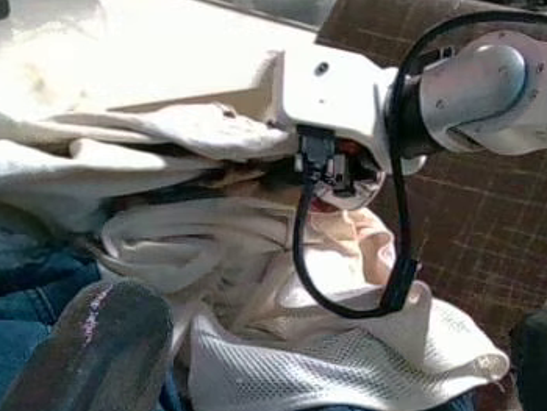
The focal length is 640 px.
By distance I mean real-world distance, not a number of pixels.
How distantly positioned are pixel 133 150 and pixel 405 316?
0.609 ft

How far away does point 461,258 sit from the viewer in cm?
57.8

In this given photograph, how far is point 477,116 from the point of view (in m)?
0.336

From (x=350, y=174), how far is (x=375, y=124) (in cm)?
3.3

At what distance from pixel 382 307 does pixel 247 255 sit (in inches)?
3.72

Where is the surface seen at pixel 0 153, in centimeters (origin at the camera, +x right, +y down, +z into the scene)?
(-14.5, -2.7, 34.2)

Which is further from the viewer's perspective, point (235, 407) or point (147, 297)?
point (235, 407)

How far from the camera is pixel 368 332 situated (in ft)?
1.145

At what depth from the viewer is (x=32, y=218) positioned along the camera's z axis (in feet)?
1.242

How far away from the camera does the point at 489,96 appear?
327 millimetres

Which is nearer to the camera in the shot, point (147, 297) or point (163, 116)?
point (147, 297)

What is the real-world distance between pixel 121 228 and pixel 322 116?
0.139m

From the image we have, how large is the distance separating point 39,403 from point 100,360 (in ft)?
0.036

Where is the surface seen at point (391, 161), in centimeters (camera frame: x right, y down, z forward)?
(6.9, -2.5, 37.4)

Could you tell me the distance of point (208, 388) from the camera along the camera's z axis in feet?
1.092

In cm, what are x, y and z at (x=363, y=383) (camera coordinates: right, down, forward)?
(4.8, 9.5, 33.1)

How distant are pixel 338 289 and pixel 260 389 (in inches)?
3.22

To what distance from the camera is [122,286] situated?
96 millimetres

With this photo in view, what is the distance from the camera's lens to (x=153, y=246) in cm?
38.7

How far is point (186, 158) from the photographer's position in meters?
0.389
